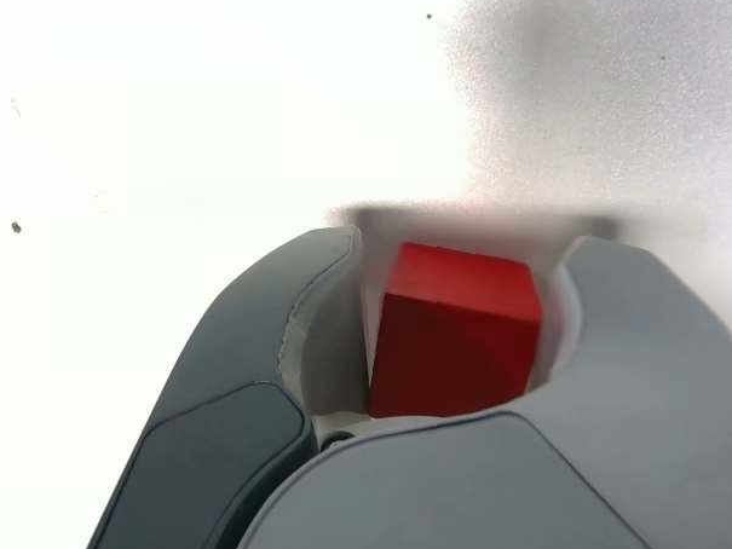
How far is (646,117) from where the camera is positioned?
0.123 m

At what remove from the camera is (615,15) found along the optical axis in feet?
0.379

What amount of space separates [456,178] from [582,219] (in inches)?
1.51

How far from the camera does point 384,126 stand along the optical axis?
0.140 meters

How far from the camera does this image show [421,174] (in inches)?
5.65

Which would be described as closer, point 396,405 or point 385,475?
point 385,475

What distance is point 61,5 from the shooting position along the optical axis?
14.7 centimetres

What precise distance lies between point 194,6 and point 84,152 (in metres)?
0.070

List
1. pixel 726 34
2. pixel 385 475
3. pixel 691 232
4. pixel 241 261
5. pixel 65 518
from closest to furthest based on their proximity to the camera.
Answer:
pixel 385 475 < pixel 726 34 < pixel 691 232 < pixel 241 261 < pixel 65 518

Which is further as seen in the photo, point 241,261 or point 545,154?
point 241,261

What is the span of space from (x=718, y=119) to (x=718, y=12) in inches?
0.96

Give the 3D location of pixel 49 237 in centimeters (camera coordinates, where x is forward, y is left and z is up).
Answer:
(19.0, 13.1, 1.5)

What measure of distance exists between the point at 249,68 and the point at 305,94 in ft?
0.062

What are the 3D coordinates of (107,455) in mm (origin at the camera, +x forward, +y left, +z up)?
(249, 139, -97)

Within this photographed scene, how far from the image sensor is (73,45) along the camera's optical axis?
151mm

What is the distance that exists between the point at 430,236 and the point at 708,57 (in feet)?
0.271

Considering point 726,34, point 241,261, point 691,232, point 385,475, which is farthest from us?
point 241,261

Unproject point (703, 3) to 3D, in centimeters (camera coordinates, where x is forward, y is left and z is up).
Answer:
(11.1, -7.8, 6.3)

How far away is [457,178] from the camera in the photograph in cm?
14.1

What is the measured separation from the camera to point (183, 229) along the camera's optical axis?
0.567ft

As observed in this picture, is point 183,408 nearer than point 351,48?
Yes

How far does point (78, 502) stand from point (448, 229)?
28.2 centimetres

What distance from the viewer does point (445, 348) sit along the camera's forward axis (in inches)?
4.52
